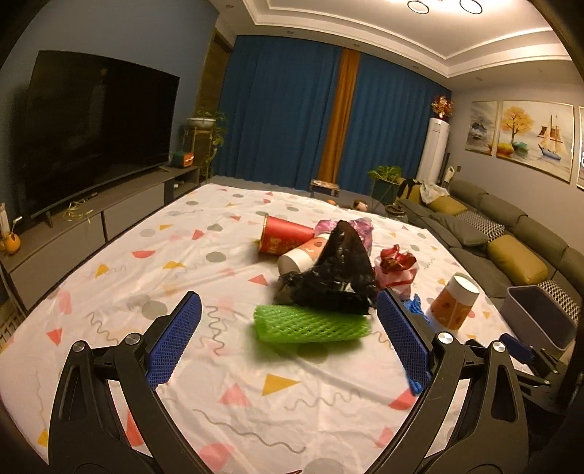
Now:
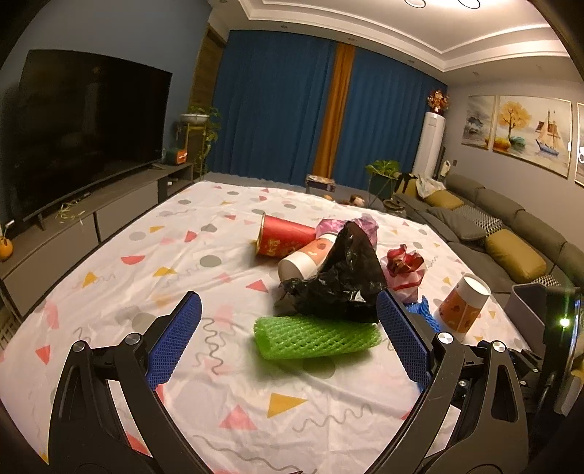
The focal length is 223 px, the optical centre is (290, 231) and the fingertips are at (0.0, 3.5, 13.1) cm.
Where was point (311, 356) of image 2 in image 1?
[304, 341]
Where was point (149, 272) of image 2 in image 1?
[159, 265]
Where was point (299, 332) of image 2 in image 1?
[294, 318]
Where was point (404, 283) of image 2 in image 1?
[397, 280]
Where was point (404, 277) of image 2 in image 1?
[397, 275]
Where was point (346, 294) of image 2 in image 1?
[337, 284]
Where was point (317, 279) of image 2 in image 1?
[311, 271]
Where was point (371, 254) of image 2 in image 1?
[361, 250]
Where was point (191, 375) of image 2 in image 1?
[194, 355]
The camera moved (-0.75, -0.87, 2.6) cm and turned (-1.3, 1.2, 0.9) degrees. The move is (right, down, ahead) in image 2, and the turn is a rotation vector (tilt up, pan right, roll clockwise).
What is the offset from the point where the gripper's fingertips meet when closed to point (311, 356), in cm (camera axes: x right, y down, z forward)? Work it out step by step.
Match in image 1: (304, 341)
Lens distortion: too large to triangulate
Estimated depth: about 17.6 cm
Right of the camera: about 1.9 cm
Down from the camera: about 11.2 cm
From the fingertips = (right, down, depth) - fingertips = (1.9, 11.2, 17.6) - (0.0, 3.5, 13.1) = (1.9, 7.7, 4.5) cm
If I closed now, would that point be between the fingertips? no
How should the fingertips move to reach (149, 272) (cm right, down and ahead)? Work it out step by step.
Match in image 1: (159, 265)
Lens distortion: too large to triangulate
Estimated depth: about 25.1 cm
Right of the camera: about -18.8 cm
Down from the camera: about 5.5 cm
From the fingertips = (right, down, depth) - fingertips = (-18.8, 5.5, 25.1) - (0.0, 3.5, 13.1) = (-18.8, 2.0, 12.0) cm
If I closed now, would that point be between the fingertips? no
